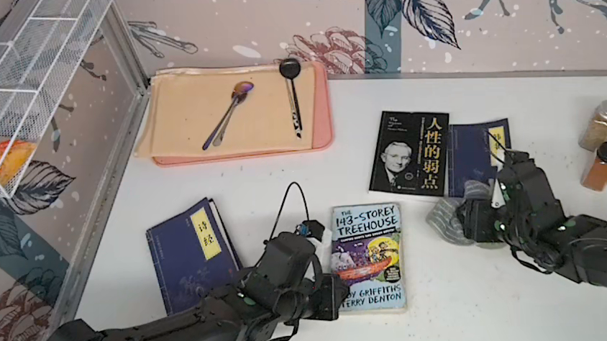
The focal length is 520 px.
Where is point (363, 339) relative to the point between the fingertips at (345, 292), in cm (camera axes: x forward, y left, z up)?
-1.5, -3.0, -7.2
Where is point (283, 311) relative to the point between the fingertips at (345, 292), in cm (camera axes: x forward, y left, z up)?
-15.9, 8.0, 2.6
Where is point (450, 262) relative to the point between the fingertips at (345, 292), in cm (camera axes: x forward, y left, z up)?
4.0, -18.3, 4.0
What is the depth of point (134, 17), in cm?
115.4
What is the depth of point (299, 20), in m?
1.171
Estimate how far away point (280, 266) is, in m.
0.686
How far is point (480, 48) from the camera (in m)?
1.235
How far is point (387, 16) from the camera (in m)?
1.177
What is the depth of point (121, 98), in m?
1.242
